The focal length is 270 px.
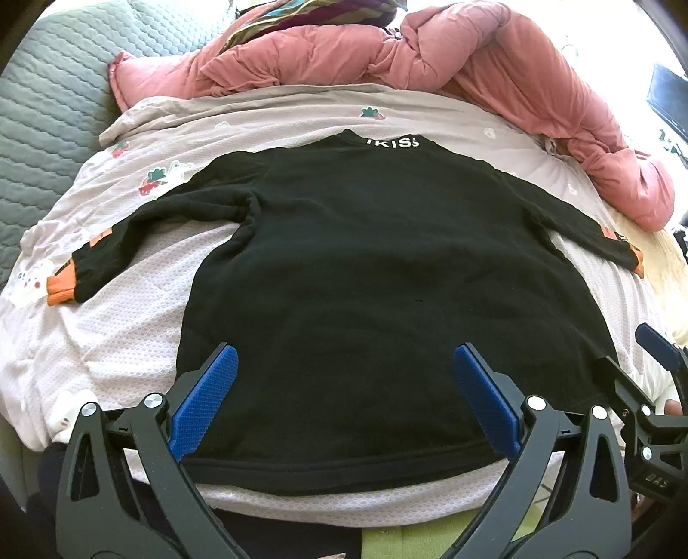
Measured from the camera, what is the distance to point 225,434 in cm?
13.5

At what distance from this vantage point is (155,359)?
0.16m

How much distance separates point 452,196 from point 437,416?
0.27 meters

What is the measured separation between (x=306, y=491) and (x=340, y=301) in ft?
0.45

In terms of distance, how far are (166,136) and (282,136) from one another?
28.8 centimetres

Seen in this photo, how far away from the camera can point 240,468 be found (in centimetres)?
12.3

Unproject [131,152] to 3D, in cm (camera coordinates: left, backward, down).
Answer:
(44.6, -38.0, -25.7)

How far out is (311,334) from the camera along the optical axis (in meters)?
0.18

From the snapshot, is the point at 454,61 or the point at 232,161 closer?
the point at 232,161

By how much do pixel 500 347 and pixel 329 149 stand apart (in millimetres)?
346

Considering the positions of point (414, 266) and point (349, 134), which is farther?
point (349, 134)

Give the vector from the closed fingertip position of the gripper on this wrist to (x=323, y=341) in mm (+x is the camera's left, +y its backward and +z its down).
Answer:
(13, -50, 12)

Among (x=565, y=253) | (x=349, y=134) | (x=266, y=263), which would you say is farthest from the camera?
(x=349, y=134)

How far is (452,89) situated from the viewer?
21.86 inches

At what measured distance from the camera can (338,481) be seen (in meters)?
0.12

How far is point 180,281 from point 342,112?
451mm

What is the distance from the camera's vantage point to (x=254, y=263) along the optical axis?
0.20 m

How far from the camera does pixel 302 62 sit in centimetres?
46.1

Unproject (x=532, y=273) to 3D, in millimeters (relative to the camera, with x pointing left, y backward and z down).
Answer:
(-203, -231, -1)

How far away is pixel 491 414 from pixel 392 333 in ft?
0.39

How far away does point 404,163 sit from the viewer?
356 millimetres

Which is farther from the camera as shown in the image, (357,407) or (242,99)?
(242,99)

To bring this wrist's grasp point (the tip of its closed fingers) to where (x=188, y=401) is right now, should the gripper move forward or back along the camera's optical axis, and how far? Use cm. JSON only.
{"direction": "back", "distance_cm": 6.1}

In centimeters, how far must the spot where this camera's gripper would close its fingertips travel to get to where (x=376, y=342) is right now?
6.1

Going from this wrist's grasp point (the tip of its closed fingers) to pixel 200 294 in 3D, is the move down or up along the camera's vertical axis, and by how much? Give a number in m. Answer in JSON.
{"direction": "up", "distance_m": 0.020}

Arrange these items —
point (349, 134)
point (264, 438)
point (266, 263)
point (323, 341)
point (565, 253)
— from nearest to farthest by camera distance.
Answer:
1. point (264, 438)
2. point (323, 341)
3. point (266, 263)
4. point (565, 253)
5. point (349, 134)

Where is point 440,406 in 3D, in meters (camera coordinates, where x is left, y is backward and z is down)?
(-0.066, -0.156, 0.090)
